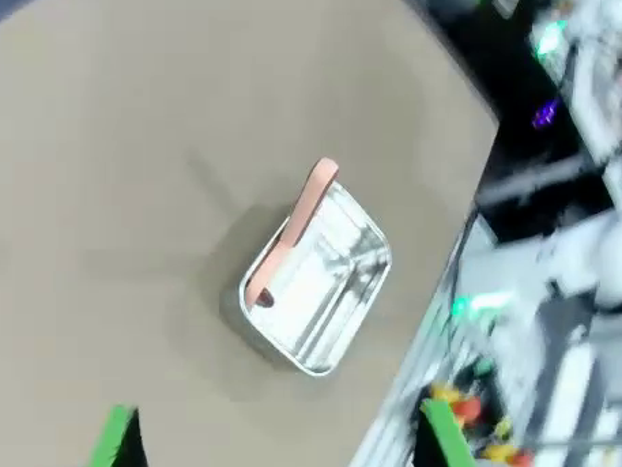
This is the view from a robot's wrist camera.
Q: which is nearer, the handle at 302,225 or the pan at 316,281
A: The handle
Q: which is nearer, the point at 472,387 or the point at 553,44
A: The point at 472,387
Q: which is nearer, the point at 448,294 or the point at 15,308
A: The point at 15,308
Q: which is nearer, the point at 215,417 or the point at 22,283
A: The point at 22,283
Q: What distance is there between the pan at 316,281 and the handle at 302,225?
A: 13.8 centimeters
Q: What's the depth to the point at 323,180?
A: 37.8 centimeters
